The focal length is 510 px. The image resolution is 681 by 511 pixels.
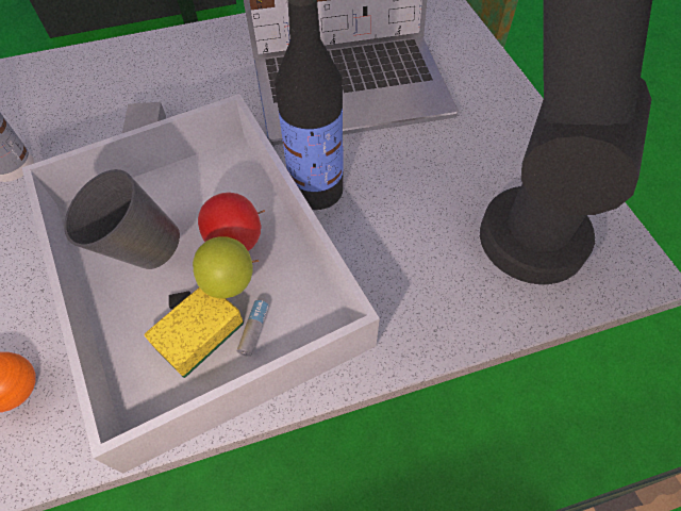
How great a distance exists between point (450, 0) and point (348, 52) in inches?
10.42

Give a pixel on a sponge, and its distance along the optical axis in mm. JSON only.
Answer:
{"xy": [194, 330], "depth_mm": 572}

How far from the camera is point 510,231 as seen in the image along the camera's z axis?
64.5 cm

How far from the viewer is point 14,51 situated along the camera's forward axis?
2.16 meters

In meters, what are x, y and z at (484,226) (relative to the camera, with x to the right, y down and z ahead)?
(0.185, -0.037, 0.654)

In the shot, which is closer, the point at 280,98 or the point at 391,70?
the point at 280,98

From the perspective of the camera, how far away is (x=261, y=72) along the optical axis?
0.85m

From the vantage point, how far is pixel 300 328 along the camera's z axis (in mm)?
610

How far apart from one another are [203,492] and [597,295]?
1.02 meters

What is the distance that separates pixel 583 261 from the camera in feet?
2.04

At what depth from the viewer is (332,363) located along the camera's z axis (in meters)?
0.57

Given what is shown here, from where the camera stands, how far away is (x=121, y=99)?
838 mm

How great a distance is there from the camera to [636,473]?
4.079 ft

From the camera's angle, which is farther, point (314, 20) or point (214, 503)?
point (214, 503)

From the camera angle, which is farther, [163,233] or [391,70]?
[391,70]

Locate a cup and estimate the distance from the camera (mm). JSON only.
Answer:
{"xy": [135, 232], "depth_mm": 525}

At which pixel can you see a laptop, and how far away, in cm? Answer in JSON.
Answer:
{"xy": [364, 58], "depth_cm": 86.9}

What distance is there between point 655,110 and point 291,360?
6.547 feet

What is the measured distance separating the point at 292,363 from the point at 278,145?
0.38 metres

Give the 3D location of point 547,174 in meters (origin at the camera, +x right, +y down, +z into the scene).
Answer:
(0.205, -0.081, 0.507)

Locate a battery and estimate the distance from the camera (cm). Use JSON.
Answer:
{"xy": [252, 328], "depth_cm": 59.1}
